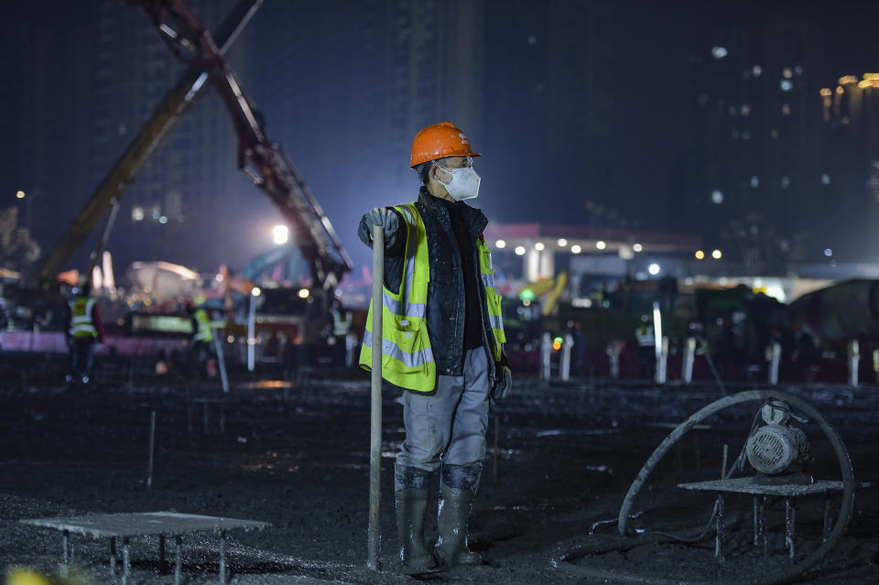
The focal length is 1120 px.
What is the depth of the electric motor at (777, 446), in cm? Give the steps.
Opposite edges: (745, 449), (809, 449)
Physical span ≈ 33.5 cm
Span in pixels = 809 - 745 = 64 px
Depth = focal length * physical span / span in pixels = 1120 * 33.5 / 64 = 586.2 cm
